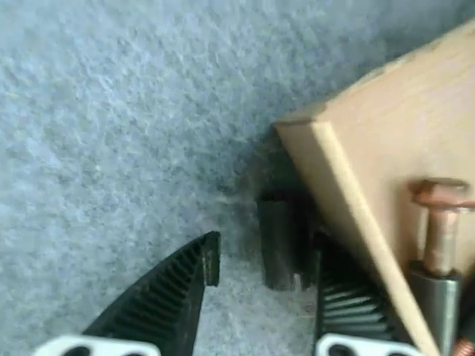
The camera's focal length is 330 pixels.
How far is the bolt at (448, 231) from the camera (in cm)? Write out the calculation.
Real span ~ 3.2 cm
Edge pixels: (439, 178), (454, 263)
Span in pixels = sqrt((454 - 439)**2 + (263 - 178)**2) = 86 px
Distance = focal length * real span / span in pixels = 330 * 3.2 / 86 = 12.3 cm
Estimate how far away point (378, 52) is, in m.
0.13
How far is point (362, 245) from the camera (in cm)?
9.0
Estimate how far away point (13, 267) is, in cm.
12.5
